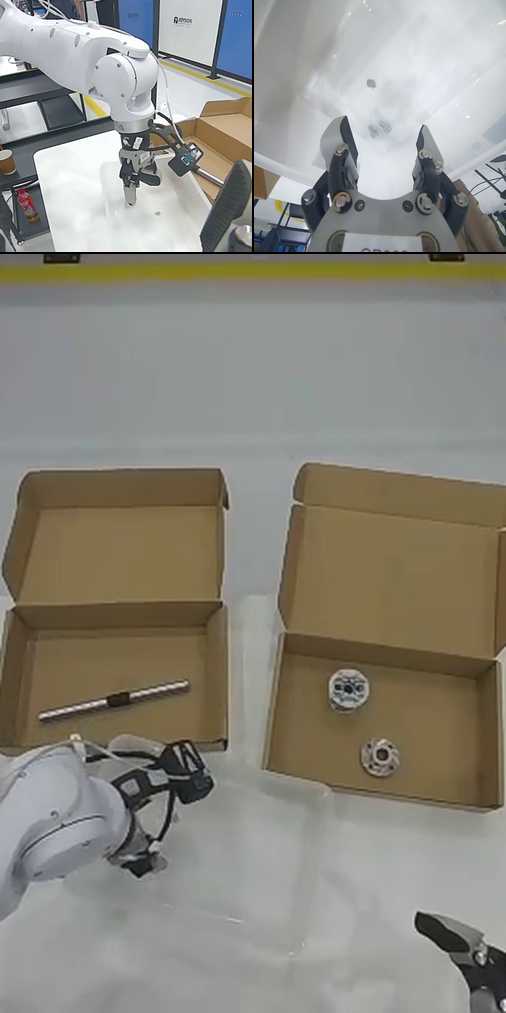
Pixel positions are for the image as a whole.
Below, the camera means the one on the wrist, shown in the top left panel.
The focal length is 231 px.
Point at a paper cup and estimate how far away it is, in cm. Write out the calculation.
Location: (6, 162)
Opposite edges: (0, 151), (7, 175)
Size in pixels = √((7 − 0)² + (175 − 151)²) = 25 px
True size ≈ 11.9 cm
Distance from the camera = focal length × true size ÷ size in pixels = 231 × 11.9 ÷ 25 = 110.0 cm
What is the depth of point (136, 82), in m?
0.355
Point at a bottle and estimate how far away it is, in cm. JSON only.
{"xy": [26, 204], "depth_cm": 118.0}
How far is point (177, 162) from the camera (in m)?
0.405
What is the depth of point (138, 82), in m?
0.358
